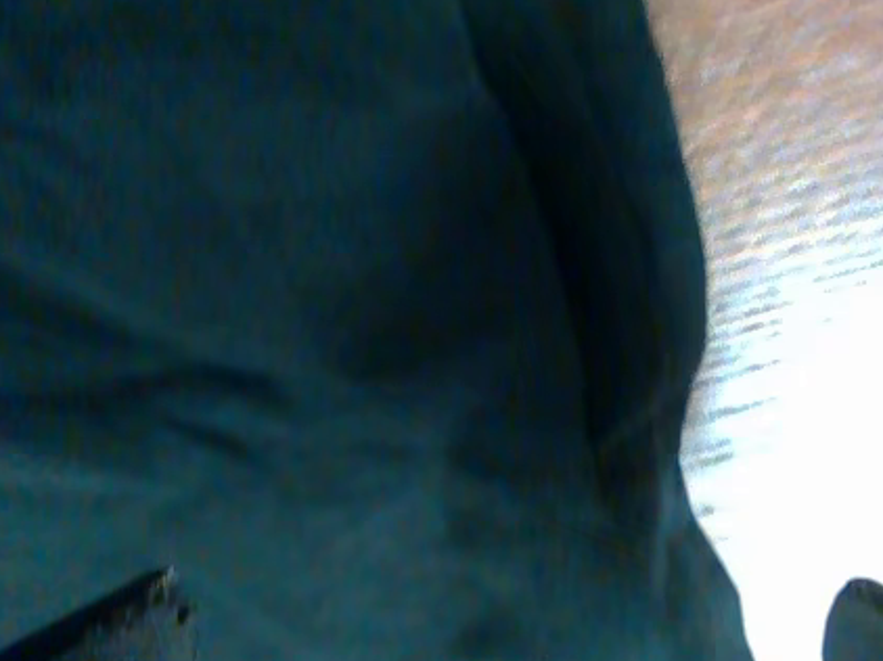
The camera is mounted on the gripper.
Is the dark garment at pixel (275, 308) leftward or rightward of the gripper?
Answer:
Left.
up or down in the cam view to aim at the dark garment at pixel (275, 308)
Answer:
Go up to aim at the dark garment at pixel (275, 308).
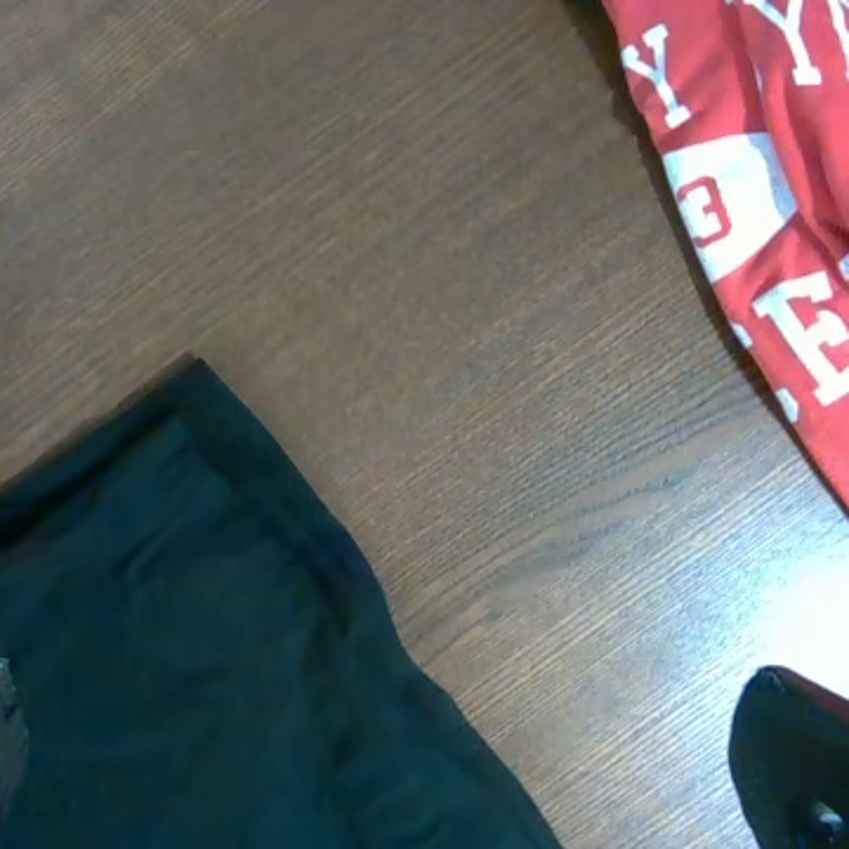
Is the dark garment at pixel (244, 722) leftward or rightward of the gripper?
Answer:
Left.
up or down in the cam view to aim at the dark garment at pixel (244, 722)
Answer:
Go down to aim at the dark garment at pixel (244, 722).
